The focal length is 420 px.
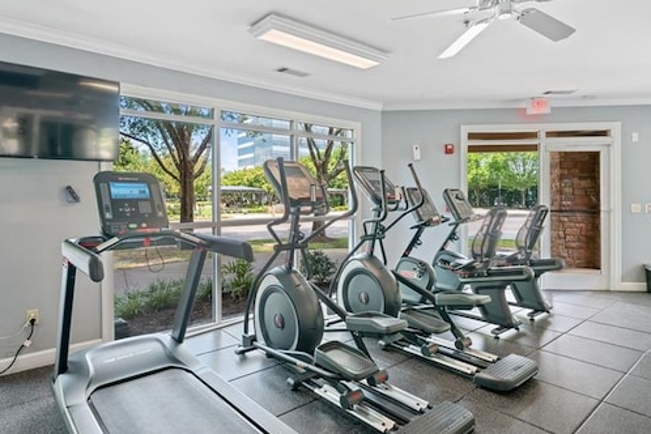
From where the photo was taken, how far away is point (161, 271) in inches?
166

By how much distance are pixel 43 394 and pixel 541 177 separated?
20.2 ft

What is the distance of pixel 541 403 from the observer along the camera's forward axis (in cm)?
284

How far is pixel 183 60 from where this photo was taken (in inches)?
156

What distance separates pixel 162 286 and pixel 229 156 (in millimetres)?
1508

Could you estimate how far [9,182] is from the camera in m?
3.22

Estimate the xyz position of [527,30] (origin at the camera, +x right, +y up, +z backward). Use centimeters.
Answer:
(160, 148, -326)

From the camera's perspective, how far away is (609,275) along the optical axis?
594cm

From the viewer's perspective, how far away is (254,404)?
242 cm

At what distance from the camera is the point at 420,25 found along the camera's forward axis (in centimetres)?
313

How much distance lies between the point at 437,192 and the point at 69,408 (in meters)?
5.01

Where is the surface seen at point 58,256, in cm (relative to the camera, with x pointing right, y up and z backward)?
(-219, -32, -346)

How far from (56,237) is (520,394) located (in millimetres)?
3729

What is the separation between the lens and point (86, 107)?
335 cm

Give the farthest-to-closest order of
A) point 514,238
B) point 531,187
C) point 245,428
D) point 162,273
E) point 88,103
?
point 531,187
point 514,238
point 162,273
point 88,103
point 245,428

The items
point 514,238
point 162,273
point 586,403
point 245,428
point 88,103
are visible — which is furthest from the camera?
point 514,238

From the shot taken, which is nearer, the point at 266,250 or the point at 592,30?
the point at 592,30

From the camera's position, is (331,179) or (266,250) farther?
(331,179)

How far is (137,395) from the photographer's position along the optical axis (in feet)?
8.29

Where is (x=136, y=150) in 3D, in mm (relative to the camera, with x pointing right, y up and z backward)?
(-1759, 620, -3891)

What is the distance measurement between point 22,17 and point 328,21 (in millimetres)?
2231

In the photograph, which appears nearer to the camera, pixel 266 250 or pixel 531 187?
pixel 266 250

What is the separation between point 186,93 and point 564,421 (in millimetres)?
4027
